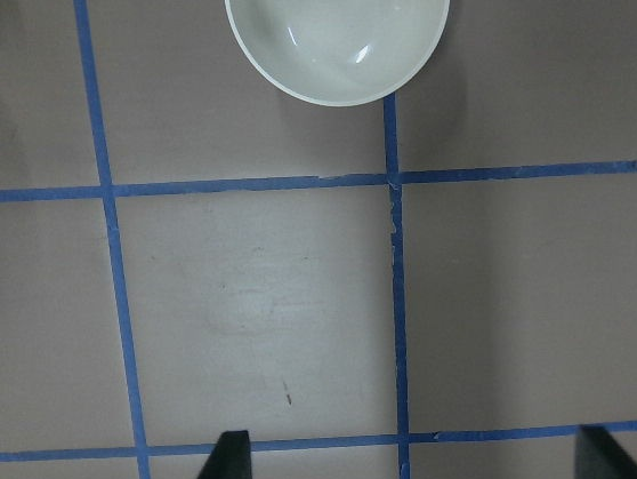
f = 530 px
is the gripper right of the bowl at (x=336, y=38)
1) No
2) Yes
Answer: 2
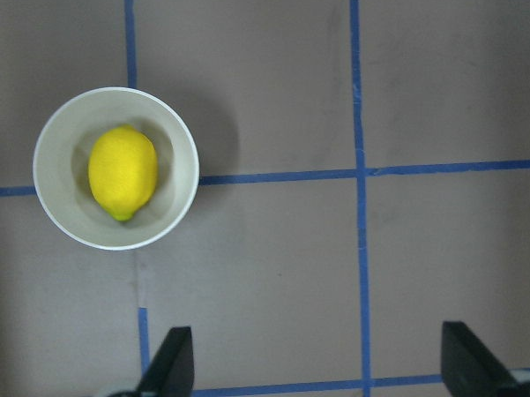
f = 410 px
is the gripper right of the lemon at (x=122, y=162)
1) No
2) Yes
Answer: 2
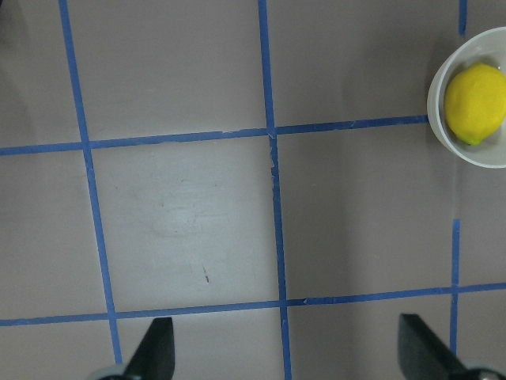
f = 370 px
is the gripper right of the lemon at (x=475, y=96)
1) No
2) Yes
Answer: 1
